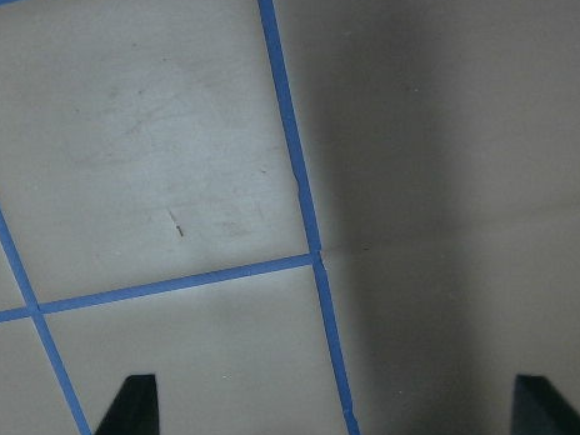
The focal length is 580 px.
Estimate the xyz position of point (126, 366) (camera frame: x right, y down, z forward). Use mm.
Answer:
(-142, 130, 503)

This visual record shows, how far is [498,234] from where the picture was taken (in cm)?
45.9

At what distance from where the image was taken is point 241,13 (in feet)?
1.306

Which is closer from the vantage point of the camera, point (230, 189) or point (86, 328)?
point (230, 189)

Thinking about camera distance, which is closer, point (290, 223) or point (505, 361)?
point (290, 223)

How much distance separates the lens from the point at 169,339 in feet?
1.618

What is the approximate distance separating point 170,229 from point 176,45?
0.463 ft

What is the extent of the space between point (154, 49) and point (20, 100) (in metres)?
0.108

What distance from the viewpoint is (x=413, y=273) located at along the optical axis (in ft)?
1.547

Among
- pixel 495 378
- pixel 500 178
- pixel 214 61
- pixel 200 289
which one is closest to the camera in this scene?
pixel 214 61

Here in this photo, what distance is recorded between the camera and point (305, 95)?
0.419 m

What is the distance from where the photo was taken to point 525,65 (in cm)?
41.2

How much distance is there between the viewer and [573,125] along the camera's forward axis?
0.428 metres

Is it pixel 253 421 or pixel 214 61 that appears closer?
pixel 214 61

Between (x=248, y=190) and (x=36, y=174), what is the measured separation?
6.39 inches

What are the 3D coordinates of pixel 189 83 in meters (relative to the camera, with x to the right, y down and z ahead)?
(-0.073, -0.097, 0.415)

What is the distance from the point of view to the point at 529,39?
40.6 centimetres

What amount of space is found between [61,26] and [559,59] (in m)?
0.351

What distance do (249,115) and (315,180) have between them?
0.071 m

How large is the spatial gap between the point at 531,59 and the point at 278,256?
0.236m

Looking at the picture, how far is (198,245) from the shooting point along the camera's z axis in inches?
18.17

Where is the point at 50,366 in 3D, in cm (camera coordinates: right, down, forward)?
(-20.8, 13.0, 50.3)

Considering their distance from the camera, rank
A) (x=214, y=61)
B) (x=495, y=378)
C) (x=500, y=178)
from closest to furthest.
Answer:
(x=214, y=61)
(x=500, y=178)
(x=495, y=378)
